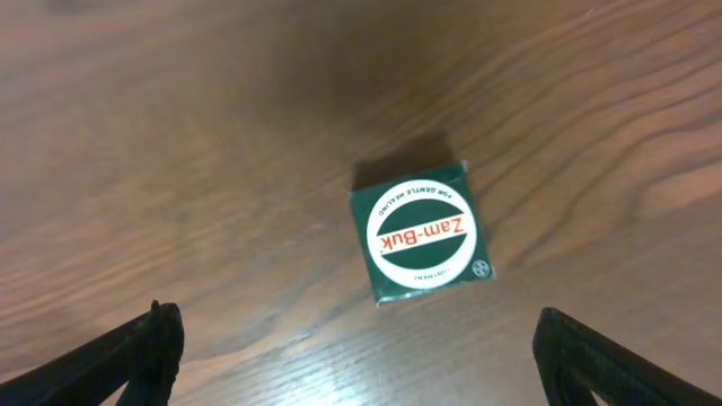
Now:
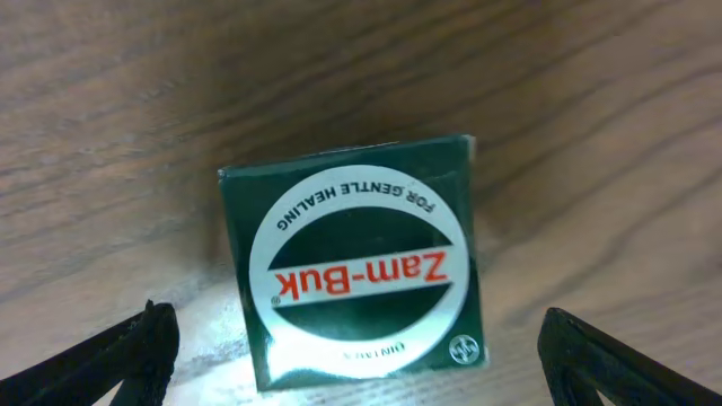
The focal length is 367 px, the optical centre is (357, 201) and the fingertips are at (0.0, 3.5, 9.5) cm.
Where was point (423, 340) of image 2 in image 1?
[458, 265]
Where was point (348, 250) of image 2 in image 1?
[413, 221]
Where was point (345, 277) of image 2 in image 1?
[414, 235]
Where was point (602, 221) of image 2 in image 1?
[553, 200]
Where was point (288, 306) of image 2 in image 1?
[387, 253]
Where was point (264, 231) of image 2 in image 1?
[372, 217]
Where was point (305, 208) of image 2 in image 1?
[390, 203]
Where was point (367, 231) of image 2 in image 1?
[421, 211]
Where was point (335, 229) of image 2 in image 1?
[406, 212]
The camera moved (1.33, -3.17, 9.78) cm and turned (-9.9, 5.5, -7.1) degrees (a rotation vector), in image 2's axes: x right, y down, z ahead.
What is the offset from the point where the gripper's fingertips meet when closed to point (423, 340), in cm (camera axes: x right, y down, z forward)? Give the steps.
Match in image 1: (458, 265)
Lens distortion: small
With the camera's turn undone = (458, 265) rotated by (9.9, -5.5, 7.1) degrees = (415, 210)
Shift in y = 210 - 340 = -130 px
Pixels from centre = 210 - 201 = 9 px
Depth = (focal length * move down - pixels from centre * move ahead) / shift = (367 * (-3.17) - 9 * 9.78) / (-130) = (-1163.39 - 88.02) / (-130) = -1251.41 / (-130) = 9.6 cm
Right of the camera = (x - centre x) * depth / focal length = (423 - 357) * 9.6 / 367 = 1.7 cm
Down from the camera = (y - centre y) * depth / focal length = (340 - 201) * 9.6 / 367 = 3.6 cm
From the fingertips = (right, down, depth) - fingertips = (1.7, 3.6, 9.6) - (0.0, 3.5, 9.5) = (1.7, 0.1, 0.1) cm
Would the fingertips close on that exact spot? yes
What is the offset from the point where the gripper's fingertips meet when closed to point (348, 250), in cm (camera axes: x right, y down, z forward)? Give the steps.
Match in image 1: (413, 221)
Lens distortion: small
With the camera's turn undone = (413, 221) rotated by (9.9, -5.5, 7.1) degrees = (379, 162)
Shift in y = 162 - 250 = -88 px
Pixels from centre = 162 - 201 = -39 px
Depth = (focal length * move down - pixels from centre * move ahead) / shift = (367 * (-3.17) - (-39) * 9.78) / (-88) = (-1163.39 - (-381.42)) / (-88) = -781.97 / (-88) = 8.9 cm
Right of the camera = (x - centre x) * depth / focal length = (348 - 357) * 8.9 / 367 = -0.2 cm
Down from the camera = (y - centre y) * depth / focal length = (250 - 201) * 8.9 / 367 = 1.2 cm
From the fingertips = (right, down, depth) - fingertips = (-0.2, 1.2, 8.9) - (0.0, 3.5, 9.5) = (-0.2, -2.3, -0.6) cm
Would the fingertips close on that exact spot? no
